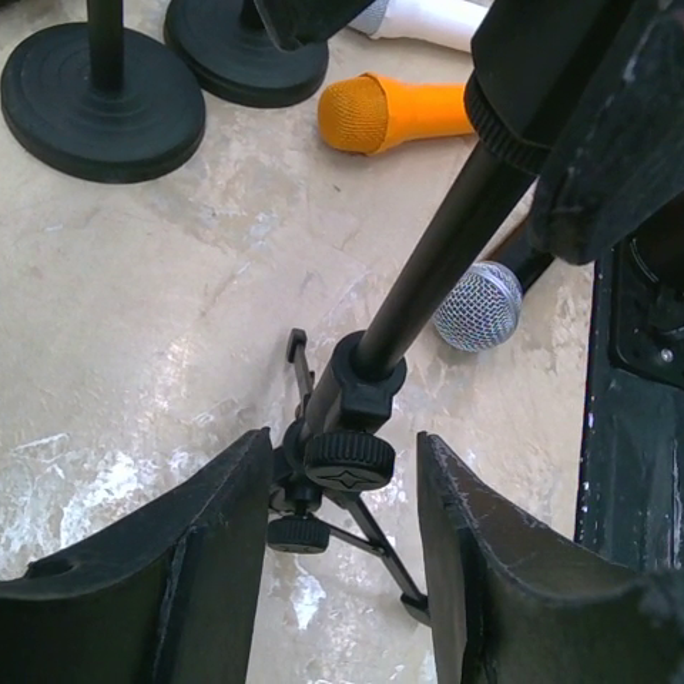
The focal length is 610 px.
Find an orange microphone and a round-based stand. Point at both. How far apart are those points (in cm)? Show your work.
Orange microphone: at (381, 113), depth ≈ 37.6 cm
Round-based stand: at (103, 110), depth ≈ 34.0 cm
Offset across the image ≈ 15.6 cm
Depth offset = 37.6 − 34.0 = 3.6 cm
Total distance = √(offset across the image² + depth offset²) = √(15.6² + 3.6²) = 16.0 cm
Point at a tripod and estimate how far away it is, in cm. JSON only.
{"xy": [334, 462], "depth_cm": 15.0}
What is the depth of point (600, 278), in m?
0.437
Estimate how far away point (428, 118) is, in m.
0.400
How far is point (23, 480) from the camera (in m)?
0.267
